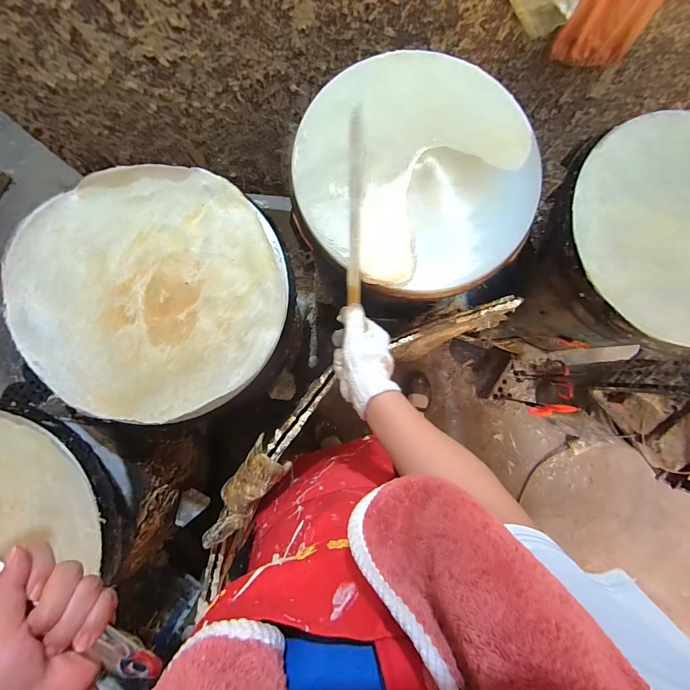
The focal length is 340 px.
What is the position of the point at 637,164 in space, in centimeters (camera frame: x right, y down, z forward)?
(47.2, -29.2, 55.2)

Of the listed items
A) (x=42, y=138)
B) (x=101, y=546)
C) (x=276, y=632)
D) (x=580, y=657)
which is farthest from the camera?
(x=42, y=138)

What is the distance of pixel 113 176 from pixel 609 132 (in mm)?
791

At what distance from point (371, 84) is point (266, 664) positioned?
2.164 feet

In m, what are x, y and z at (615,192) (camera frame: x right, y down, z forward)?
(0.435, -0.245, 0.549)

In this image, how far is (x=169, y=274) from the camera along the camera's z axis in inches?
19.81

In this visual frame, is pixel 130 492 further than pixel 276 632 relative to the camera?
Yes

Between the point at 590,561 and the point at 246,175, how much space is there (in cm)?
199.7

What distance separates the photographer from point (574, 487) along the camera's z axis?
4.649 feet

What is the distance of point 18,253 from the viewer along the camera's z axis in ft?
1.57

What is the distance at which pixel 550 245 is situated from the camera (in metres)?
0.60

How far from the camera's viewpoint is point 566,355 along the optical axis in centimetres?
153.1

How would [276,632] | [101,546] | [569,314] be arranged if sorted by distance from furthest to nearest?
[569,314]
[101,546]
[276,632]

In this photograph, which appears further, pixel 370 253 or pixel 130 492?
pixel 130 492

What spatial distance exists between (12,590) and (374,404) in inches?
13.24

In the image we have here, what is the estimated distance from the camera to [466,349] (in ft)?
4.60

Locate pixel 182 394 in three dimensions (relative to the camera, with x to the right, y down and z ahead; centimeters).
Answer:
(-23.4, 7.1, 49.3)

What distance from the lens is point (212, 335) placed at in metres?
0.50

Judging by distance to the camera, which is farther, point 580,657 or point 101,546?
point 101,546

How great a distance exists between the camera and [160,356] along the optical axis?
19.57 inches

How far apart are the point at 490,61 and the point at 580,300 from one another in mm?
529

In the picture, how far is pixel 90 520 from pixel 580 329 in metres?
0.88

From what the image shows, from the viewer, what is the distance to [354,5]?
2.028 ft
